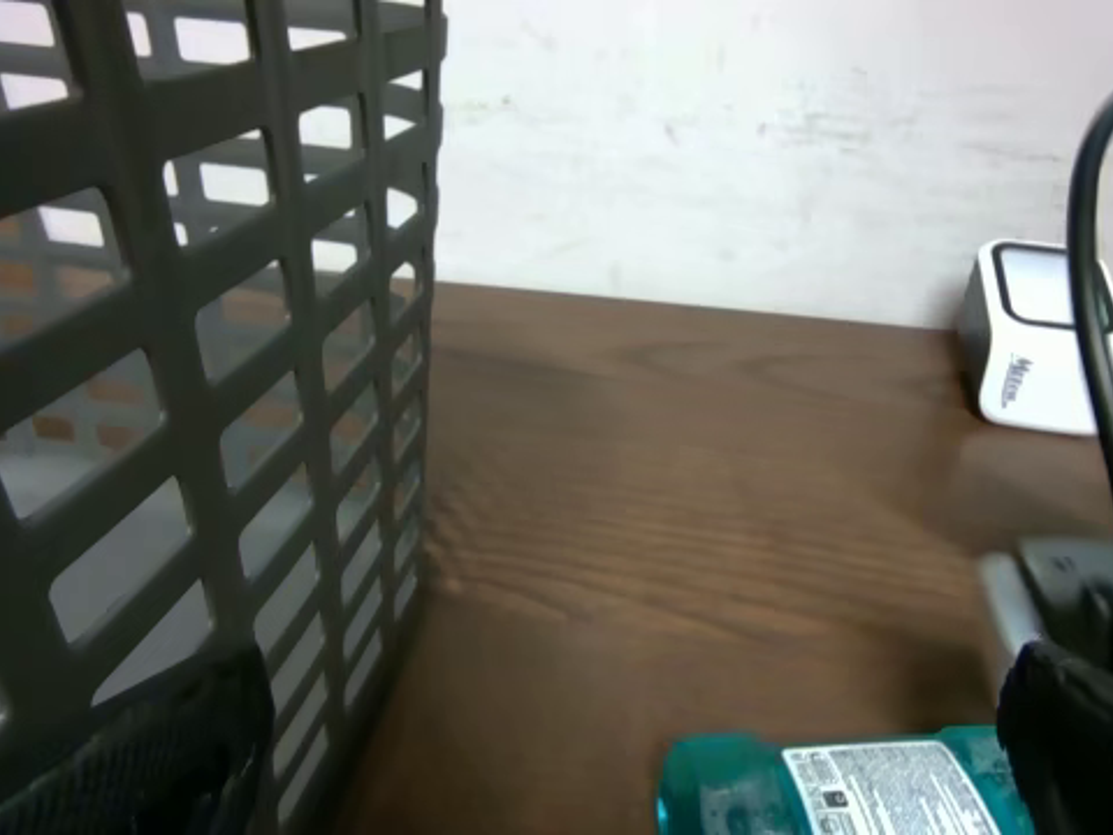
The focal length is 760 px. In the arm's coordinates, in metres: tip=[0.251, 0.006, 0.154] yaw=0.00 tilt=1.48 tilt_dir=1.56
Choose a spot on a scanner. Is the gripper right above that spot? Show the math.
Scanner: at (1053, 342)
Spot straight below the gripper: below the image
Gap right in the image ≈ 0.260 m
Gap up in the image ≈ 0.341 m
Image right, in the arm's axes = (cos(yaw), sin(yaw)) = (cos(0.00), sin(0.00)) = (1.000, 0.000)
Image up, in the arm's axes = (-sin(yaw), cos(yaw)) = (0.000, 1.000)
Move = gap right * image right + gap up * image up = 0.260 * (1.000, 0.000) + 0.341 * (0.000, 1.000) = (0.260, 0.341) m
New position = tip + move = (0.251, 0.006) + (0.260, 0.341) = (0.511, 0.347) m
Length of the move = sqrt(0.260^2 + 0.341^2) = 0.429 m
Lined up (within 0.02 m)? 0.429 >= 0.02, so no
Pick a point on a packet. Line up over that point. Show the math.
Packet: at (859, 785)
Spot straight below the gripper: below the image
Gap right in the image ≈ 0.079 m
Gap up in the image ≈ 0.071 m
Image right, in the arm's axes = (cos(yaw), sin(yaw)) = (cos(0.00), sin(0.00)) = (1.000, 0.000)
Image up, in the arm's axes = (-sin(yaw), cos(yaw)) = (0.000, 1.000)
Move = gap right * image right + gap up * image up = 0.079 * (1.000, 0.000) + 0.071 * (0.000, 1.000) = (0.079, 0.071) m
New position = tip + move = (0.251, 0.006) + (0.079, 0.071) = (0.330, 0.077) m
Length of the move = sqrt(0.079^2 + 0.071^2) = 0.106 m
Lined up to begin with (within 0.02 m)? 0.106 >= 0.02, so no
